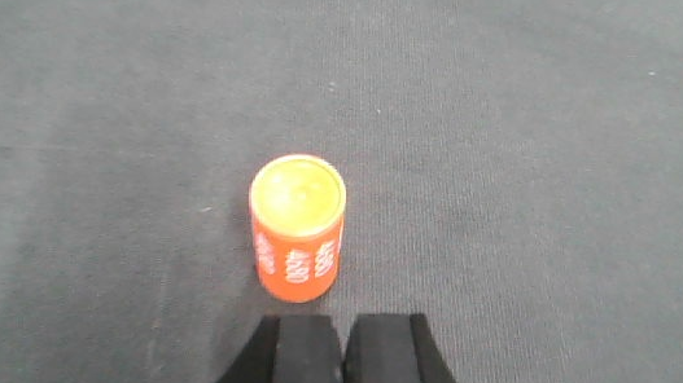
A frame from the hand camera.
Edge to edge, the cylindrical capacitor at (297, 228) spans 4.4 centimetres.
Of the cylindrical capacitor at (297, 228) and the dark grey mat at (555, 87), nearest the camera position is the cylindrical capacitor.
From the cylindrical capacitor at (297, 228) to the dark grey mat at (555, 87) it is 24.5 centimetres.
